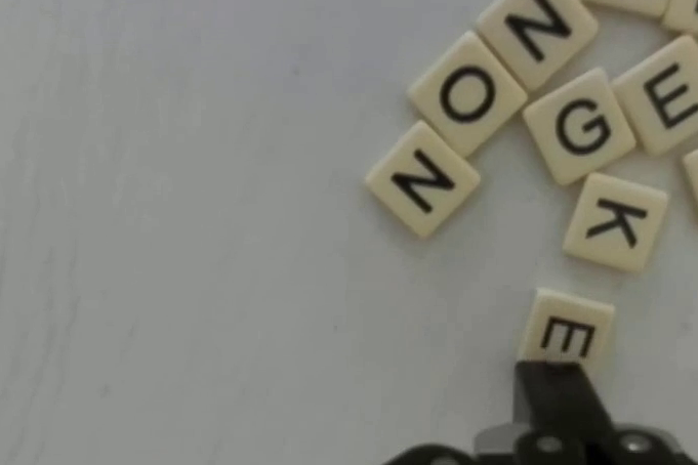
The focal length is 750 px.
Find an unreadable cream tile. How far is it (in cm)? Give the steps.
Pixel: (575, 121)
Endpoints: (539, 149), (618, 106)
Apparent size = √((618 - 539)² + (149 - 106)²) = 90 px
True size ≈ 1.9 cm
Distance from the camera = focal length × true size / apparent size = 750 × 1.9 / 90 = 15.8 cm
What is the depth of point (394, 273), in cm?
17.5
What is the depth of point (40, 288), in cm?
17.7
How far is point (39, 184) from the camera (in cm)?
17.0
